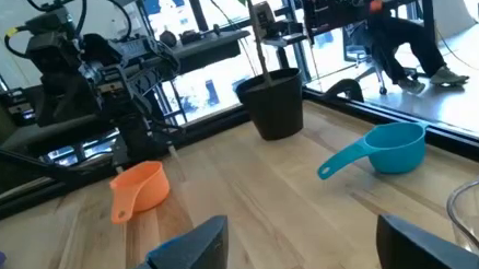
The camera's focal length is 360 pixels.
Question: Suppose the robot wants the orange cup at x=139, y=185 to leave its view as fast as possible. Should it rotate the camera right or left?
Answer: Right

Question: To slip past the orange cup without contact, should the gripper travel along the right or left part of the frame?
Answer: Right

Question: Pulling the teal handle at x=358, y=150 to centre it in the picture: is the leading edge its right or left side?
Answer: Left

